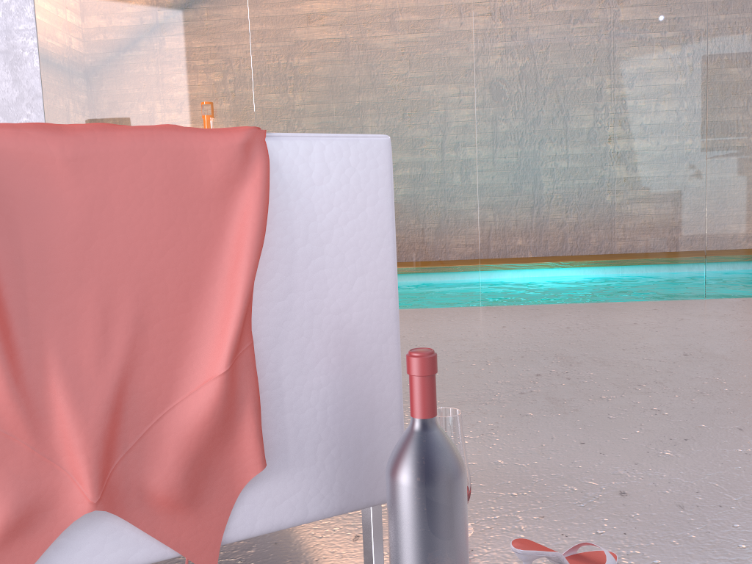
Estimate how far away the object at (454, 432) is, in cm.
123.4
